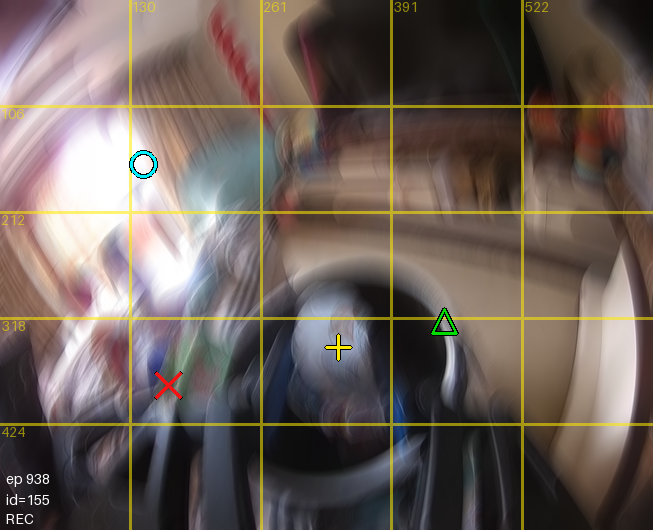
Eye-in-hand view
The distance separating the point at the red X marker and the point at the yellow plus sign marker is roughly 13.3 centimetres.
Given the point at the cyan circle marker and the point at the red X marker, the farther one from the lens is the point at the cyan circle marker.
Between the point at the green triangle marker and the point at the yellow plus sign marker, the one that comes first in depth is the point at the yellow plus sign marker.
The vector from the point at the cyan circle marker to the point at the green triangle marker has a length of 279.5 centimetres.
